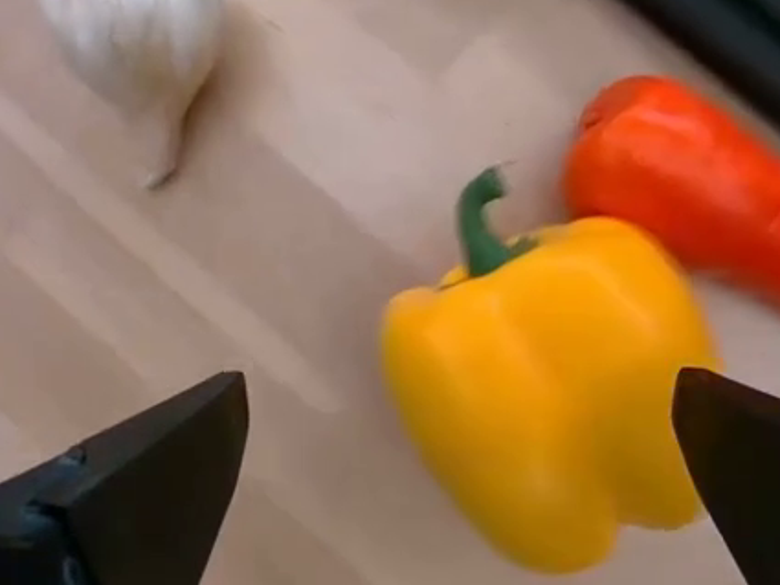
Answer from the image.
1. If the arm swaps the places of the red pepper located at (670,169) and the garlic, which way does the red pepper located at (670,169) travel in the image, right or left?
Left.
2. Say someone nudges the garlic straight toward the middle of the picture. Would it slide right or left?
Right.
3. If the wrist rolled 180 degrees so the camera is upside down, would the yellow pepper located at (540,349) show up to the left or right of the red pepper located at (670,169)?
Right.
